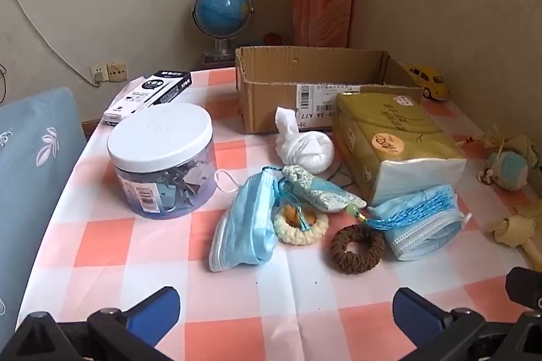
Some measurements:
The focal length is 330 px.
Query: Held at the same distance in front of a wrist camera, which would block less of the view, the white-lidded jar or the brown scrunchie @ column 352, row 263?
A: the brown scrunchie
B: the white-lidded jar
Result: A
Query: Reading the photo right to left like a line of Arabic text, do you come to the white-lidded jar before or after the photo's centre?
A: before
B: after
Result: B
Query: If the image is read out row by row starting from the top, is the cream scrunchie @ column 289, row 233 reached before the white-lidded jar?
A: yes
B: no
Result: B
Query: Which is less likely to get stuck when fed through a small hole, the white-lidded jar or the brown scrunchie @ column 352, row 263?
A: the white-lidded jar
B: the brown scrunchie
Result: B
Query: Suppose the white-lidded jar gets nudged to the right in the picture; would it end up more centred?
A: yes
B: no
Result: A
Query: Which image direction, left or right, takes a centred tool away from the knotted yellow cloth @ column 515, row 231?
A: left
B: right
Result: A
